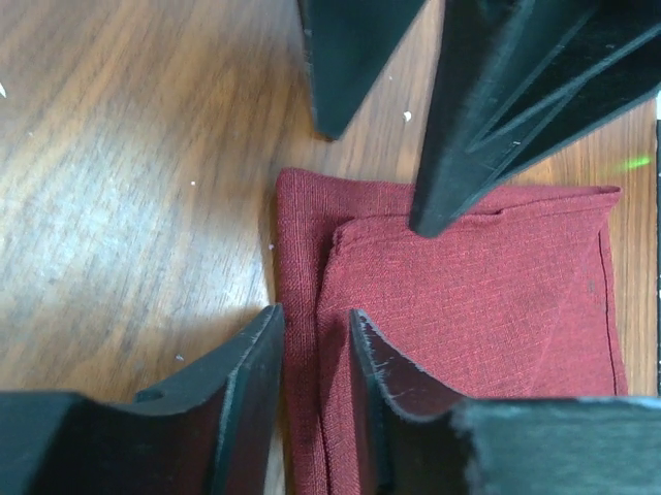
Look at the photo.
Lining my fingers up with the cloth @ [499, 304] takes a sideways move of 9.6 cm to the right.
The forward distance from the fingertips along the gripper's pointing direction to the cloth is 4.2 cm.
